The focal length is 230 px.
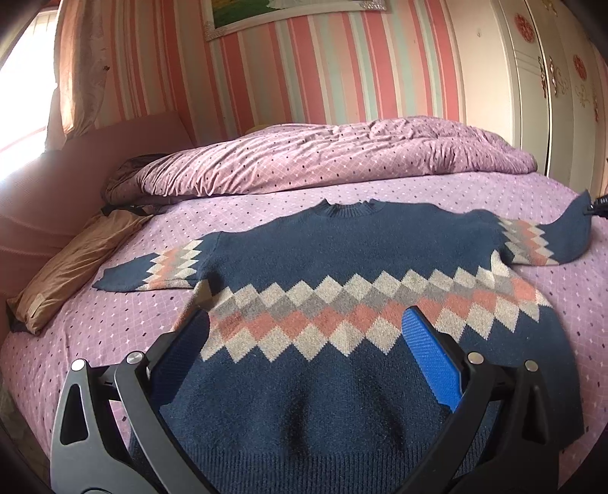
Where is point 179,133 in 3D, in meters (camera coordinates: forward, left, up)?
(1.508, 0.955, 0.858)

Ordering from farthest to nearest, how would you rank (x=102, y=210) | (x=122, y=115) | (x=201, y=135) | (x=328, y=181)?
(x=201, y=135) > (x=122, y=115) > (x=102, y=210) > (x=328, y=181)

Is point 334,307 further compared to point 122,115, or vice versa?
point 122,115

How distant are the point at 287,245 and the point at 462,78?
184.7cm

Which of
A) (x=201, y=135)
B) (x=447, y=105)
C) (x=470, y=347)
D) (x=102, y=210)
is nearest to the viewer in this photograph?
(x=470, y=347)

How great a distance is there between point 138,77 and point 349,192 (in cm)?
174.5

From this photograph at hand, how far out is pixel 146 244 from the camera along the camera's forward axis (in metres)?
0.628

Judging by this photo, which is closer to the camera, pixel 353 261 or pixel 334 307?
pixel 334 307

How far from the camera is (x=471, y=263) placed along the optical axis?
12.51 inches

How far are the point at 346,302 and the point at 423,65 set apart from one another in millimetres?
1786

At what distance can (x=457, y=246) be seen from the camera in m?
0.356

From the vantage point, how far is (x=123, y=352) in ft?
0.871

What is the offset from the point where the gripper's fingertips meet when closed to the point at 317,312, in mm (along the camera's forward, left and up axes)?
(171, -19, -55)

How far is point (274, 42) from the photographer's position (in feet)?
3.925

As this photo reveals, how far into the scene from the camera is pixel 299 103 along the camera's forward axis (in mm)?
1453

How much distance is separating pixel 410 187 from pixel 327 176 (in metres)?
0.263

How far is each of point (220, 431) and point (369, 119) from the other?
176.0cm

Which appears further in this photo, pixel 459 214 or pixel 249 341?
pixel 459 214

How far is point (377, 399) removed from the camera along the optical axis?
180 millimetres

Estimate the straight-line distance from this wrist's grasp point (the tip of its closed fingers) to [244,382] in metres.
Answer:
0.162

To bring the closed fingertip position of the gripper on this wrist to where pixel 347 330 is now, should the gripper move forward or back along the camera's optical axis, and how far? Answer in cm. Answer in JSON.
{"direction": "forward", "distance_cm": 13.4}

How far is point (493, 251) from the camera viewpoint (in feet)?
0.967

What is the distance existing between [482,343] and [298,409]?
8.47 inches

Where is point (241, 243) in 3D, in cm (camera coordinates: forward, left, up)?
(50.1, 13.3, 0.1)

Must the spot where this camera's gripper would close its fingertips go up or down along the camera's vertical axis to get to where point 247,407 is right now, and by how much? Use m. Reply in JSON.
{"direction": "down", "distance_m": 0.133}

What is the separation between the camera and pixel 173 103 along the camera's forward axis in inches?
57.80

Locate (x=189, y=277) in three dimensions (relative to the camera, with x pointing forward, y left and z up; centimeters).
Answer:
(41.2, 21.8, -6.5)
